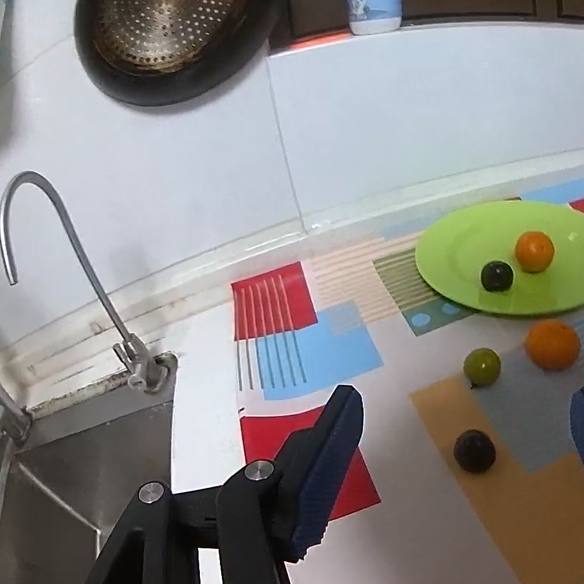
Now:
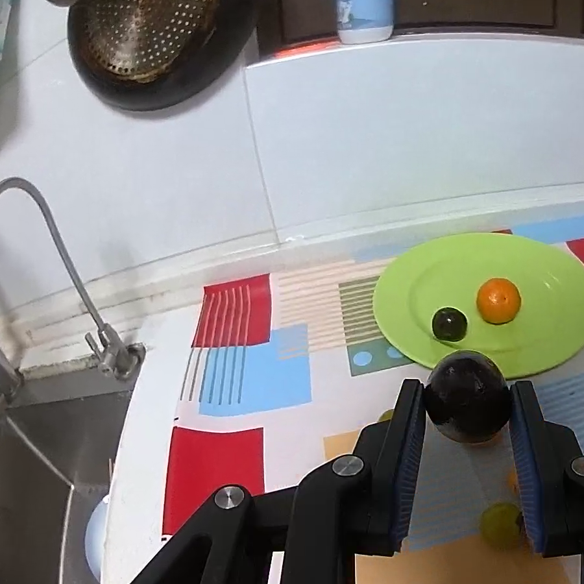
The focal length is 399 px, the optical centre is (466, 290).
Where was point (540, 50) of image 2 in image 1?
[531, 34]
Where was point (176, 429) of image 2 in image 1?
[245, 419]
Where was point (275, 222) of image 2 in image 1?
[300, 210]
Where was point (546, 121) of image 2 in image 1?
[539, 96]
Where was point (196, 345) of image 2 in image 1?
[240, 338]
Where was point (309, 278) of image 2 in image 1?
[342, 260]
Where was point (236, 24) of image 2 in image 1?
[260, 15]
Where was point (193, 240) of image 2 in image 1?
[216, 237]
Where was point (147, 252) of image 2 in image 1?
[165, 256]
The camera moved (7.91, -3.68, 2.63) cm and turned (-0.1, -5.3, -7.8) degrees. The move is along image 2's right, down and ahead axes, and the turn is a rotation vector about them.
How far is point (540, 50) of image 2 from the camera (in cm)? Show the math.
Same point in image 1: (531, 34)
Lens distortion: too large to triangulate
Depth ≈ 37.5 cm
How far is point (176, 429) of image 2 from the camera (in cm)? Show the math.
Same point in image 1: (245, 419)
Lens distortion: too large to triangulate
Depth ≈ 24.3 cm
